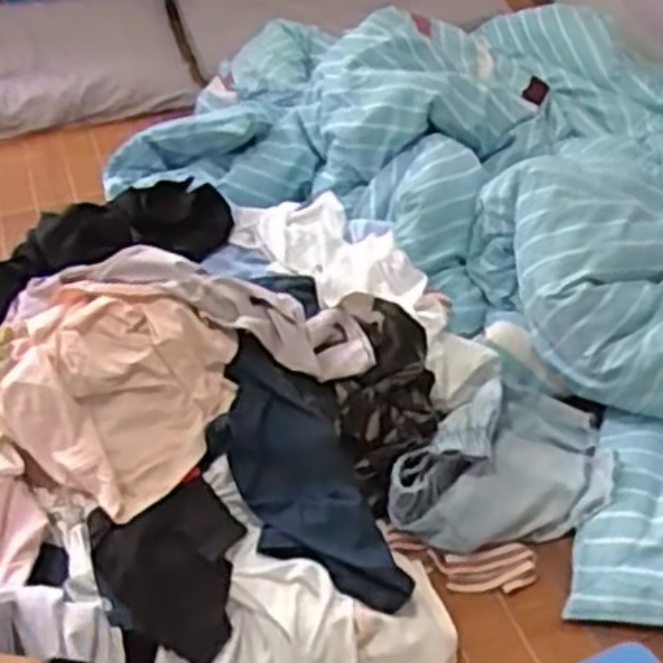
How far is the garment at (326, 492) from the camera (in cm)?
102.5
